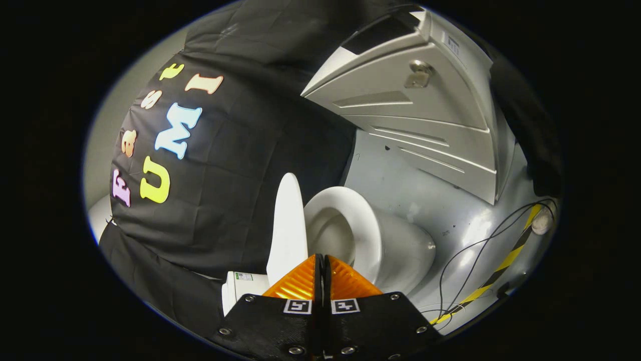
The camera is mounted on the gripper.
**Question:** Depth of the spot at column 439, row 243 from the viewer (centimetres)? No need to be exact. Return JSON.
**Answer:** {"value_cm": 47}

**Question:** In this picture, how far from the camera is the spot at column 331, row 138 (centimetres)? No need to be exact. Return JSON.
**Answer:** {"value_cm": 108}

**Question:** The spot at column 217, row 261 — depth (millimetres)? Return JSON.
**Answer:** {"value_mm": 871}

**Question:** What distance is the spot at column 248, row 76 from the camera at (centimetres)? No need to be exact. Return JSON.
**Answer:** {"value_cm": 77}

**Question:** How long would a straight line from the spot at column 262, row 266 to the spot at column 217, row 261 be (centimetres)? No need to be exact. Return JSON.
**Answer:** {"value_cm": 35}

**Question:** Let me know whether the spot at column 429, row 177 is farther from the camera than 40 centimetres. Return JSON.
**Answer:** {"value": true}

